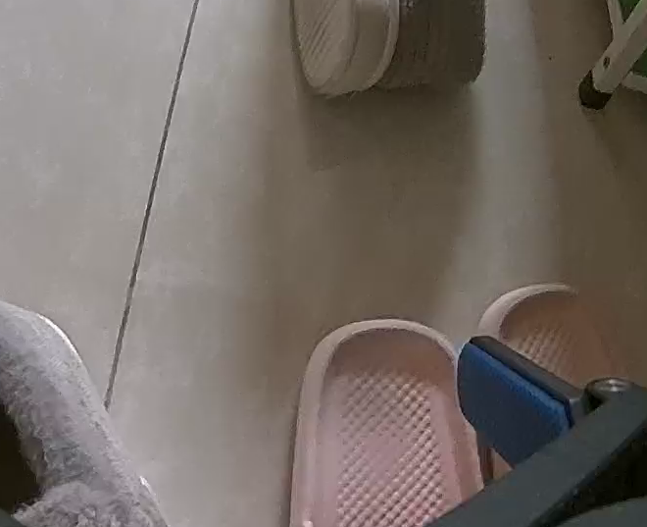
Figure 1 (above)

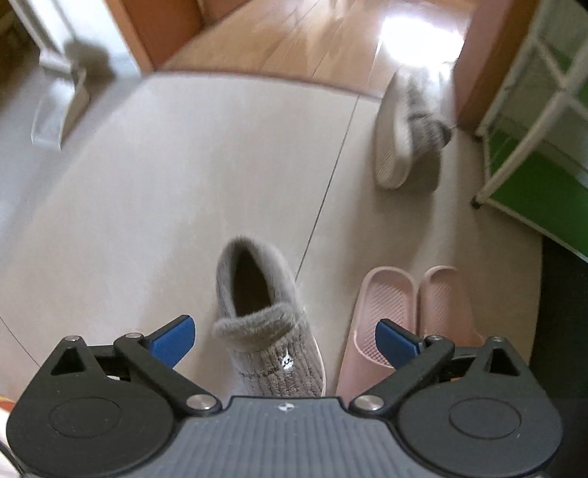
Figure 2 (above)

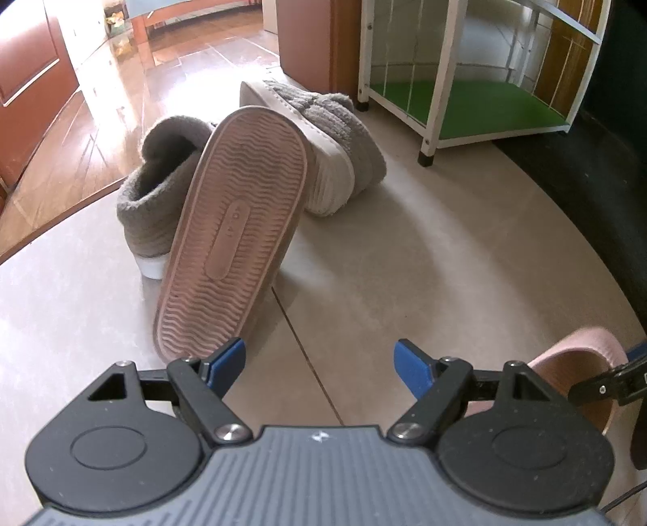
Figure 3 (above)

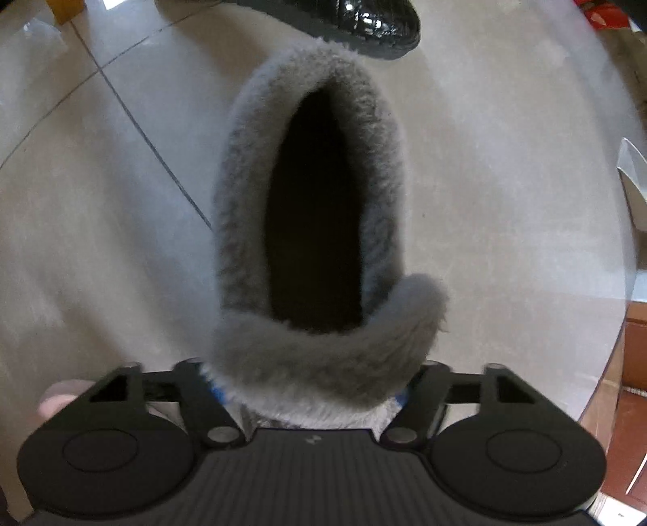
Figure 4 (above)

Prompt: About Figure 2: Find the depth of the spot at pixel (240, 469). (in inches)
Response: 1.4 in

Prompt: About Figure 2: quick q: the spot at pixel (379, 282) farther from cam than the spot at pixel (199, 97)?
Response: No

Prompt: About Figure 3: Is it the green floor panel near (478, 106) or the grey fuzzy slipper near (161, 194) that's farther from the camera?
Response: The green floor panel

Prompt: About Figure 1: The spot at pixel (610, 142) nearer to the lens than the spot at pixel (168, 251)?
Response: No

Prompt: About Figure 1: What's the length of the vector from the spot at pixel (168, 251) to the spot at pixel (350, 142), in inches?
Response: 4.8 in

